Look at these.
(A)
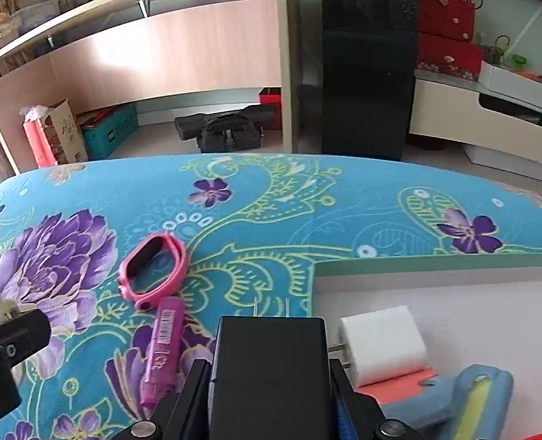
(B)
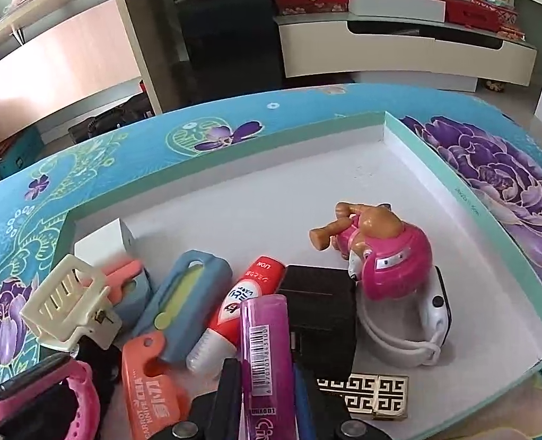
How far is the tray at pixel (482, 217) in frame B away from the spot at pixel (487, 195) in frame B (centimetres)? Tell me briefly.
Somewhere around 6.0 cm.

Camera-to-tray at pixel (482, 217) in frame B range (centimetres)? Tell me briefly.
Close to 18.0 cm.

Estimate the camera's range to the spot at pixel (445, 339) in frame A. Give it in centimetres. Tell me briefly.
Maybe 18.2 cm.

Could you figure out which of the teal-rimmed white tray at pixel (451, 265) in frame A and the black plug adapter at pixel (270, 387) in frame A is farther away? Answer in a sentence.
The teal-rimmed white tray is further away.

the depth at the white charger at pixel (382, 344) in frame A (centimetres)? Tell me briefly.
About 15.8 cm from the camera.

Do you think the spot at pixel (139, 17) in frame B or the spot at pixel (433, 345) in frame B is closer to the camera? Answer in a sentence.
That would be the spot at pixel (433, 345) in frame B.

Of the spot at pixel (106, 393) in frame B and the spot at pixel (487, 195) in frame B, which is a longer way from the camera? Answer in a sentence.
I'd go with the spot at pixel (487, 195) in frame B.

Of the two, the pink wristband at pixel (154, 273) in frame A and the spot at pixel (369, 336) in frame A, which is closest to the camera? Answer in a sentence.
The spot at pixel (369, 336) in frame A is in front.

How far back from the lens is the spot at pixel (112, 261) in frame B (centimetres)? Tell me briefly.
Close to 19.8 cm.

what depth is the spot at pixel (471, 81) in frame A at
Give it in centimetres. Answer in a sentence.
That's 108.0 cm.

